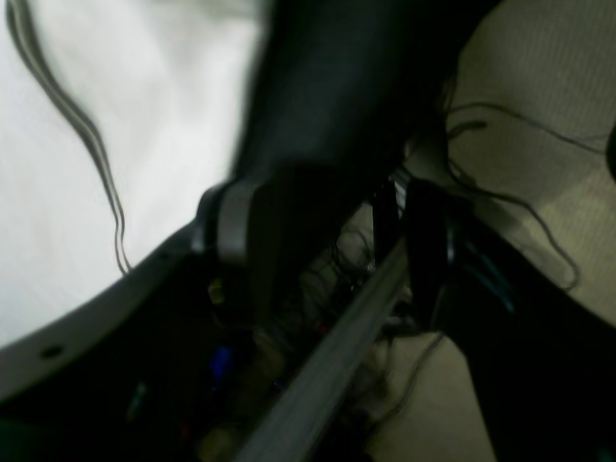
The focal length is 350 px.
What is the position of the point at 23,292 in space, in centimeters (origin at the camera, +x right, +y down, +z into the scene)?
(-28.0, 6.1, 37.0)

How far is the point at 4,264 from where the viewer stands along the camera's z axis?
14.29 inches

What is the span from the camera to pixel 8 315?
0.440 metres

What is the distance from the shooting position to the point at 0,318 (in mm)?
468

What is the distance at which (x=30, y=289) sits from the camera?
1.162 ft

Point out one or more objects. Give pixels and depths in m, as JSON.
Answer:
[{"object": "shirt", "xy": [22, 179], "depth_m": 0.258}]

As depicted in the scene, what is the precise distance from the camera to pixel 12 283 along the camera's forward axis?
1.240 ft

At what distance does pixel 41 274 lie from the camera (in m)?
0.320

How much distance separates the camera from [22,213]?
0.283 m

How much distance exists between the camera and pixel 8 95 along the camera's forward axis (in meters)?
0.218

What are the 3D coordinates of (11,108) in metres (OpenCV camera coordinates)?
(-0.175, -0.073, 0.222)
